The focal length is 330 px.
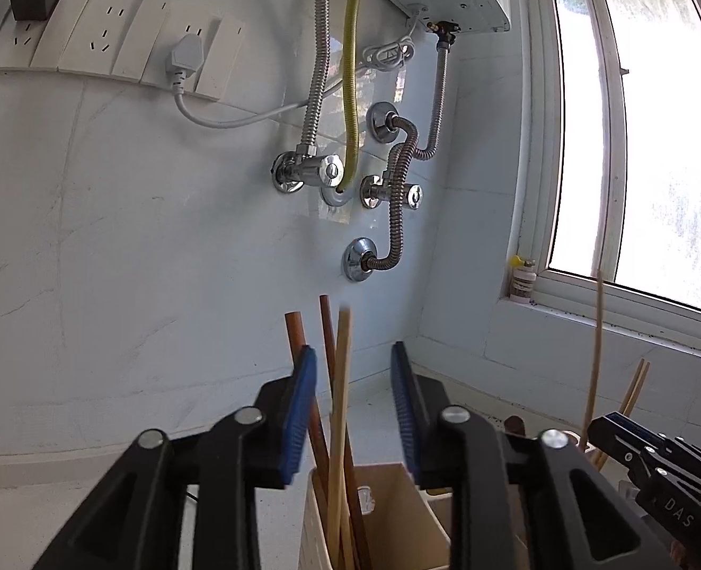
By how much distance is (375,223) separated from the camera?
1.575 feet

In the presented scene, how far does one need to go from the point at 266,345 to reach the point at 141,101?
0.308m

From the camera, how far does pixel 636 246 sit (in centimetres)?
45.9

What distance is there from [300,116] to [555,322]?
50.0cm

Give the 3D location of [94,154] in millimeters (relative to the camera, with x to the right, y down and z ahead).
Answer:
(-219, -108, 196)

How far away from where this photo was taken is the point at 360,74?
0.378m

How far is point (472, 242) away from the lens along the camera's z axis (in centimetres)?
57.5

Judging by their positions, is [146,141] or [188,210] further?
[188,210]

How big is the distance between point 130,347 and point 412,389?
0.292 m

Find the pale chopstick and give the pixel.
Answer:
(343, 399)

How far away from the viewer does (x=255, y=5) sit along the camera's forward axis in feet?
0.800

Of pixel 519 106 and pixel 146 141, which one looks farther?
pixel 519 106

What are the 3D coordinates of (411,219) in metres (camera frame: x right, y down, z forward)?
(0.105, -0.112, 0.548)

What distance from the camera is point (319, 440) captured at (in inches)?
6.05

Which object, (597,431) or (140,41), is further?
(140,41)

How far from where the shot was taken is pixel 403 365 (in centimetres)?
10.7

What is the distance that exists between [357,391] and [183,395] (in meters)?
0.308

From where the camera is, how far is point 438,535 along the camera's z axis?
0.378ft
